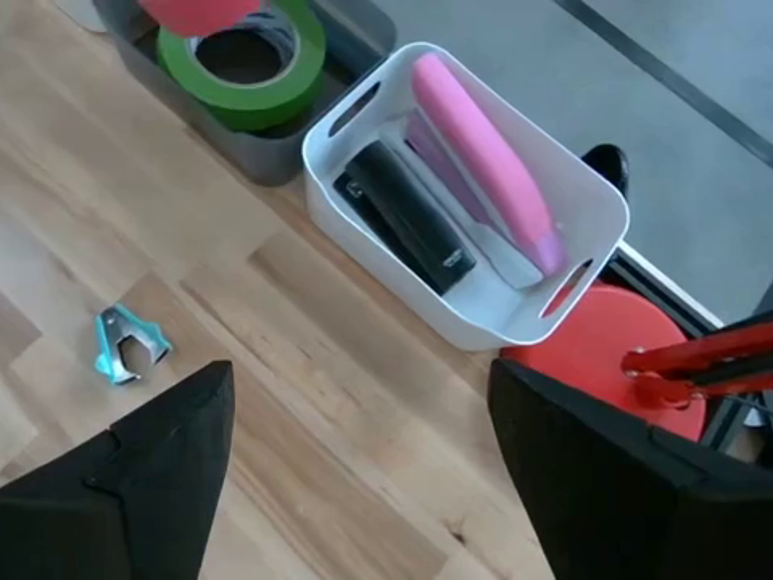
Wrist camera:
1. At what distance from the camera does the white bin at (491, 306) appear? [centimetres] Leave out the unit.
39.5
2. You're trying to reach the white bin. Move left or right?
right
